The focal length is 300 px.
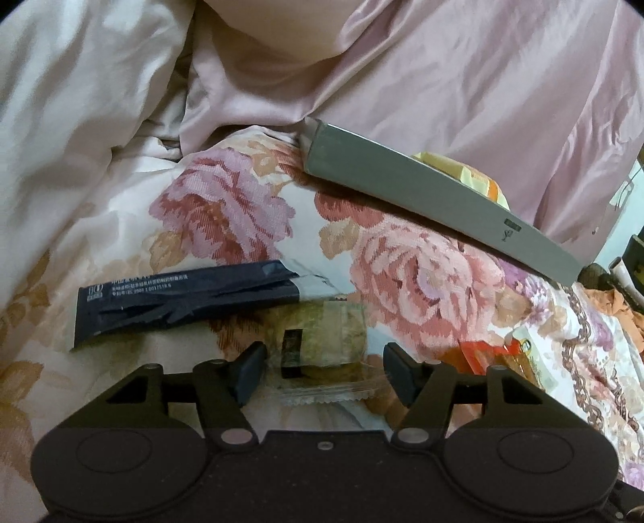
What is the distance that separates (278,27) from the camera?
8.35 inches

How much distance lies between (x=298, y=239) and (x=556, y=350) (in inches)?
13.68

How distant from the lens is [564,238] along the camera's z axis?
625 millimetres

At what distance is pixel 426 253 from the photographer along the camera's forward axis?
227 mm

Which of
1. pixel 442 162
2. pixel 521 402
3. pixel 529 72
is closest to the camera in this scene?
pixel 521 402

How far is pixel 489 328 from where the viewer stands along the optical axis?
0.829ft

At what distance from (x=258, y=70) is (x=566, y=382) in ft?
1.679

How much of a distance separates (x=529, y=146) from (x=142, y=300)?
0.682 meters

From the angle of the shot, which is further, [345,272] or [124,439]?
[345,272]

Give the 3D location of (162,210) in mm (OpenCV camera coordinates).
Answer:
(-115, -48, 188)

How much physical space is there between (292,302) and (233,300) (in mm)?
33

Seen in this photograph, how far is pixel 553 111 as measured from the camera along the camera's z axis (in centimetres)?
41.0

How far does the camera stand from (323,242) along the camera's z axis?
0.708 ft

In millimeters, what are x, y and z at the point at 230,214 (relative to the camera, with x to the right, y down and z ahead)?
(-64, -43, 193)

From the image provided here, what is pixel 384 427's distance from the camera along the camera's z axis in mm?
153

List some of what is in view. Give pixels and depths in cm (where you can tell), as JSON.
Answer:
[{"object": "dark navy stick packet", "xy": [185, 302], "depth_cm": 15.0}, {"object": "grey shallow box", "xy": [435, 197], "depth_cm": 21.0}, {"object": "pink sheet", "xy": [463, 73], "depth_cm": 40.5}, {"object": "clear-wrapped greenish snack", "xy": [322, 338]}, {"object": "yellow-orange packet", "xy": [475, 177], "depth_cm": 24.6}]

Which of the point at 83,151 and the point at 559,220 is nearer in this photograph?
the point at 83,151

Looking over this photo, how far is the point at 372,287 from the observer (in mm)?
224
